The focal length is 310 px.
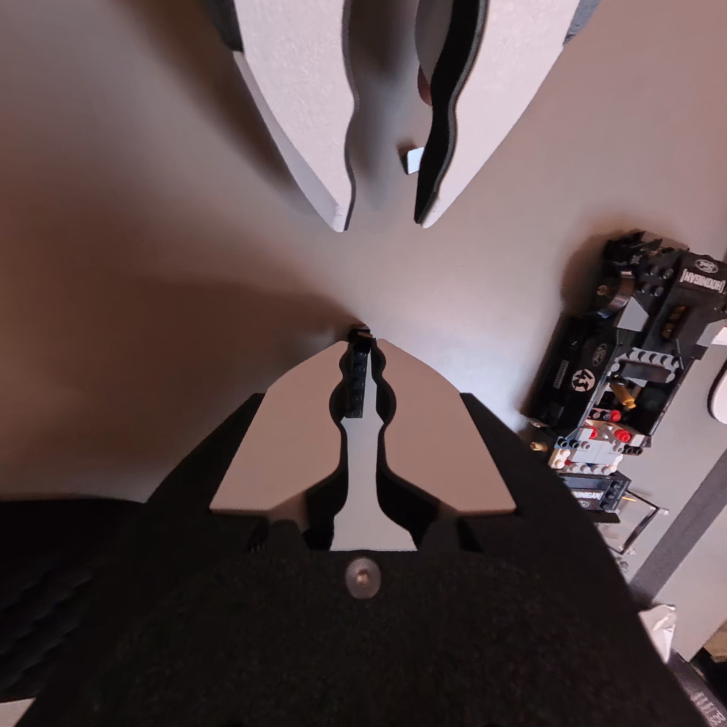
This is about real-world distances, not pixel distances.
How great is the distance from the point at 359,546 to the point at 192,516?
176 mm

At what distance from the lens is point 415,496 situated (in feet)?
0.218

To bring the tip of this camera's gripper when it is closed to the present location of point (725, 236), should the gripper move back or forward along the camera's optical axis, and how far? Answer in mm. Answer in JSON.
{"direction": "forward", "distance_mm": 29}

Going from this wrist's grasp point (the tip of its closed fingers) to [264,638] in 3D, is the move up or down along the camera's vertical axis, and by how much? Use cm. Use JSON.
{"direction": "down", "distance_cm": 4.7}

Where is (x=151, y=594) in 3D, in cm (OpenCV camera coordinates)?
(-3.5, 3.9, 5.1)

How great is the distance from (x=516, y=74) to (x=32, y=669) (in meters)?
0.335

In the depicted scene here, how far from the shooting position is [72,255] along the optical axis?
0.124 metres

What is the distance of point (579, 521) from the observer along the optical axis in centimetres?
6.1

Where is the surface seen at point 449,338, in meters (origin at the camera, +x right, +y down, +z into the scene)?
(0.047, -0.014, 0.166)

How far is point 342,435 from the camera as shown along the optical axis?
0.081 meters

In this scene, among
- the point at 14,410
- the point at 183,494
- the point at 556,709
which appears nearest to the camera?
the point at 556,709

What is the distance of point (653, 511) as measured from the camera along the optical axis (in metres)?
0.228

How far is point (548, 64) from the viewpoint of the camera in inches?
2.90

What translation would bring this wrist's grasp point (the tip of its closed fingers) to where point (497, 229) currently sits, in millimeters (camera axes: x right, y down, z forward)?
(66, -58, 6)

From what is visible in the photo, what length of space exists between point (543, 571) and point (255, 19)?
0.118 m

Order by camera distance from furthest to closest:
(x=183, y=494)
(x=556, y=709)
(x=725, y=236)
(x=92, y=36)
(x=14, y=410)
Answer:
(x=725, y=236) → (x=14, y=410) → (x=92, y=36) → (x=183, y=494) → (x=556, y=709)

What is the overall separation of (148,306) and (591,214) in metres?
0.219

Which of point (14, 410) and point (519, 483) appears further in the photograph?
point (14, 410)

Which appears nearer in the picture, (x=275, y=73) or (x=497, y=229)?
(x=275, y=73)

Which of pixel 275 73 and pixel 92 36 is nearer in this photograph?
pixel 275 73

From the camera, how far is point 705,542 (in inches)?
11.13

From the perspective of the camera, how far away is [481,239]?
5.94 inches

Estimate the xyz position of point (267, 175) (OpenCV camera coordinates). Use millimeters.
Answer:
(-40, -78, 126)

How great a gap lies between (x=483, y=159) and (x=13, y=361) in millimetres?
202

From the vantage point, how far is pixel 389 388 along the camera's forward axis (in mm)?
98

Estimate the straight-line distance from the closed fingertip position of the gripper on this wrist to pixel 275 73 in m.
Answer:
0.097

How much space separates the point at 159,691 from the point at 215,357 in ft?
0.415
